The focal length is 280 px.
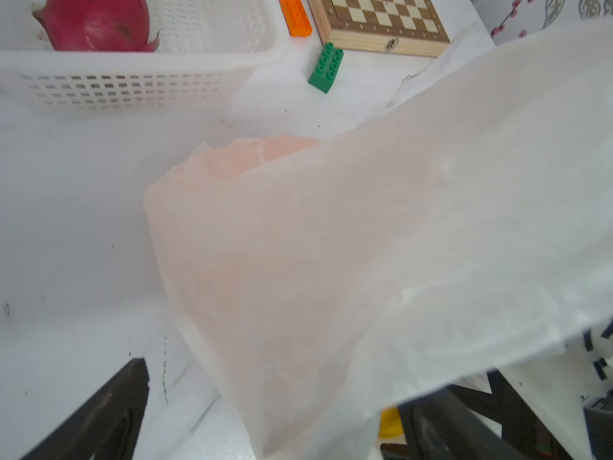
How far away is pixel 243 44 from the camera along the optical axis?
28.8 cm

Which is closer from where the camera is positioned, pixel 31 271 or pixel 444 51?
pixel 31 271

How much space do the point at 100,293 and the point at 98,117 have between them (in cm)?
16.6

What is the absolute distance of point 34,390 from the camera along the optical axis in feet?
0.625

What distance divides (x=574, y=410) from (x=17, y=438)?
13.87 inches

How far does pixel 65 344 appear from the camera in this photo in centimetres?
20.5

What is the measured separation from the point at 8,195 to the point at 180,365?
0.673ft

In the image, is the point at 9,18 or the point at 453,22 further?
the point at 453,22

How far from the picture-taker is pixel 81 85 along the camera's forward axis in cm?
20.3

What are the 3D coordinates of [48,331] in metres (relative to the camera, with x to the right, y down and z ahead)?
(-0.207, 0.076, 0.202)

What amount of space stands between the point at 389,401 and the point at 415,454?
1.4 centimetres

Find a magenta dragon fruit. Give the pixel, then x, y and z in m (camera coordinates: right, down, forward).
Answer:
(94,14), at (-0.176, -0.168, 0.203)

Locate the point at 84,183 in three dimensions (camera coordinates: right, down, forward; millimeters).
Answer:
(-211, -42, 237)

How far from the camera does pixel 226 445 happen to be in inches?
9.28

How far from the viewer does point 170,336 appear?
23.7cm

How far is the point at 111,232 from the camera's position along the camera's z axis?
0.237 m

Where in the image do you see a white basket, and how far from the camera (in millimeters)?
(137, 83), 219 millimeters

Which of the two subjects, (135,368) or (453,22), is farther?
(453,22)

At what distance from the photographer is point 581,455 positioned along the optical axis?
0.161 metres
